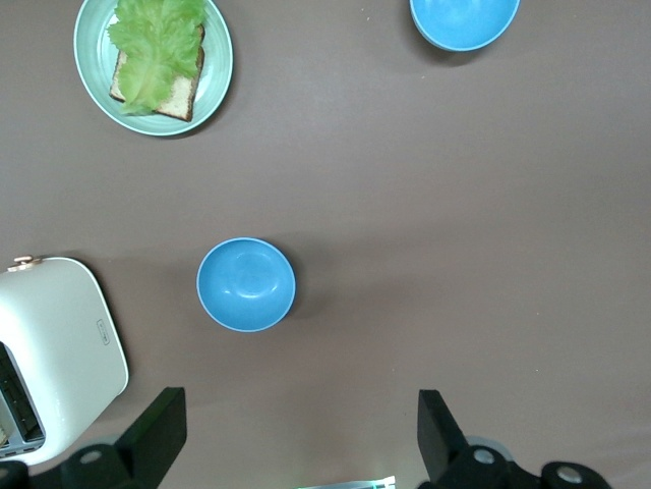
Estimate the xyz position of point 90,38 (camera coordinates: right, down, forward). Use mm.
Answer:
(-313, -276, 512)

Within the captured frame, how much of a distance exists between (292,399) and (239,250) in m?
0.265

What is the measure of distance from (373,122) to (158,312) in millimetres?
430

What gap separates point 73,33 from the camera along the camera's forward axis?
0.520 meters

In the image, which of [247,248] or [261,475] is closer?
[247,248]

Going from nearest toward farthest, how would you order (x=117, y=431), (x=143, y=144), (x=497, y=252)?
(x=143, y=144)
(x=497, y=252)
(x=117, y=431)

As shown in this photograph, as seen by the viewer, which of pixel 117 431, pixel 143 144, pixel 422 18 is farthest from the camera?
pixel 117 431

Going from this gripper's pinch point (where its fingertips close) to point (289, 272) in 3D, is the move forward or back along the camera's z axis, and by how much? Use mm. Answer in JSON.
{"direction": "forward", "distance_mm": 399}

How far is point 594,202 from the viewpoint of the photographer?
579 millimetres

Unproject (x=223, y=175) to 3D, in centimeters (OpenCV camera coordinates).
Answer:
(-15.1, -10.4, 56.4)

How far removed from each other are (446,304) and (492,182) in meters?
0.194

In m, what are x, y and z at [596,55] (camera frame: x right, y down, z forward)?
(0.367, -0.265, 0.536)

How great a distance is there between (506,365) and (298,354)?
336 mm

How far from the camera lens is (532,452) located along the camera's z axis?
26.47 inches

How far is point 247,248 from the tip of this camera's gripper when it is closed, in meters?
0.420

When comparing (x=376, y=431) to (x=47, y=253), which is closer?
(x=47, y=253)

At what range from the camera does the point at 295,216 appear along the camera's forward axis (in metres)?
0.578

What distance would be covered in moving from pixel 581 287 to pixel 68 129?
0.792 m

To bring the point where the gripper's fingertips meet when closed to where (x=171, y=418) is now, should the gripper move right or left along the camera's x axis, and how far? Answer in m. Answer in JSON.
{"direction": "left", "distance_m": 0.045}

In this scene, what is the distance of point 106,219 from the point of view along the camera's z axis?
0.574 meters

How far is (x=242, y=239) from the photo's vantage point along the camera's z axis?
539 mm

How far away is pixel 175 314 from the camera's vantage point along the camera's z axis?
1.993 ft

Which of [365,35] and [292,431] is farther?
[292,431]

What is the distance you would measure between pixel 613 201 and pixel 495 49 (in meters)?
0.284

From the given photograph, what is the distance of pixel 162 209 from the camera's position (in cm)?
57.2

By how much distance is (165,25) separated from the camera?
1.626 feet

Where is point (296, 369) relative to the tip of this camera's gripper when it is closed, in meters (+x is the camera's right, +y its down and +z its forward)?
(-0.041, 0.130, 0.467)
